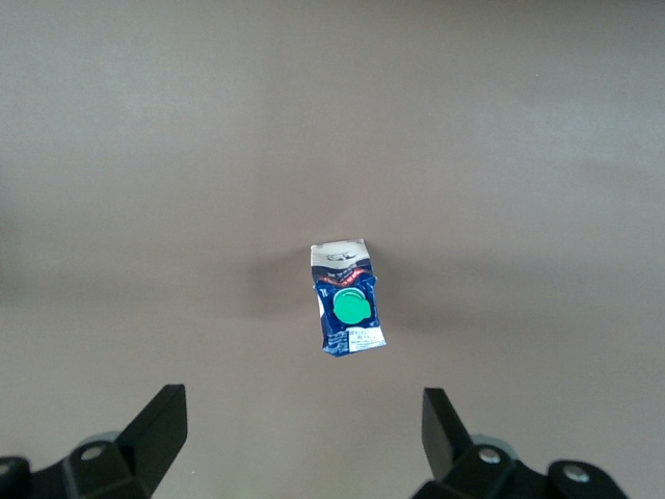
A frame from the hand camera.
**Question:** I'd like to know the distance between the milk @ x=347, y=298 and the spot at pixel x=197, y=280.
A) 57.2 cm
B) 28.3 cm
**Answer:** B

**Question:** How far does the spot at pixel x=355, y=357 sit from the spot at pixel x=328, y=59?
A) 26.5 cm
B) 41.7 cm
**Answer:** B

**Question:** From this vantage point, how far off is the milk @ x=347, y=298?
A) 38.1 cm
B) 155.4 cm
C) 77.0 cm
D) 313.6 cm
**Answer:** A

